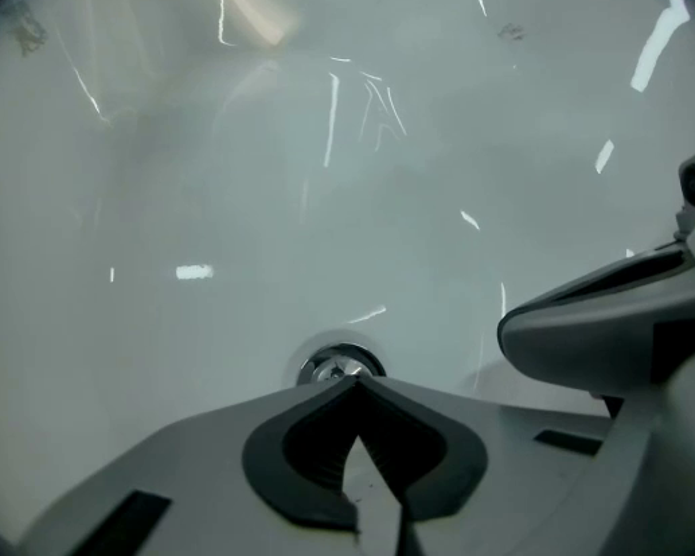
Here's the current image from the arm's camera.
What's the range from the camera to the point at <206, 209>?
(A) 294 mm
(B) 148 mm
B
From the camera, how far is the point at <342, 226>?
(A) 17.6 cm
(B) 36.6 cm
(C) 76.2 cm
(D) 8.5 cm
A
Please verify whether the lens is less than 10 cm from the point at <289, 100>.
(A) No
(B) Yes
A
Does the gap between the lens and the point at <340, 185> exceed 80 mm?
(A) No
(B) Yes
B
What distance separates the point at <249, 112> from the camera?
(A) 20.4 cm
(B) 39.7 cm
A
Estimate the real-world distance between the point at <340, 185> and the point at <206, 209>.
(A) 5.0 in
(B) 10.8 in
A
